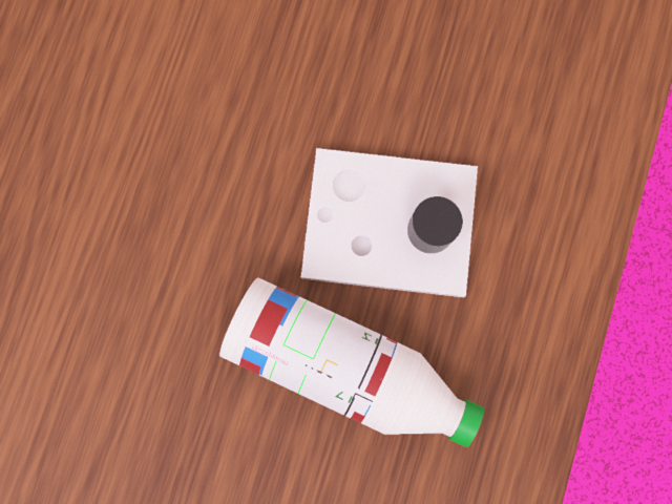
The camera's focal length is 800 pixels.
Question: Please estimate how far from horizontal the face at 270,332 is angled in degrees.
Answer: 2°

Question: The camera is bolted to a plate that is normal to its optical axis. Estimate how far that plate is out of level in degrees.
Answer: 8°

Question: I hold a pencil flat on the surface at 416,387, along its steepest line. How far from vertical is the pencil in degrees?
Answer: 61°

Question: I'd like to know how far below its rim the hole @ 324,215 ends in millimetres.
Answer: 3 mm

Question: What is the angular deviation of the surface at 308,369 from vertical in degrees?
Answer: 66°

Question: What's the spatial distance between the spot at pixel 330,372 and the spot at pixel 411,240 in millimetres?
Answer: 122 mm

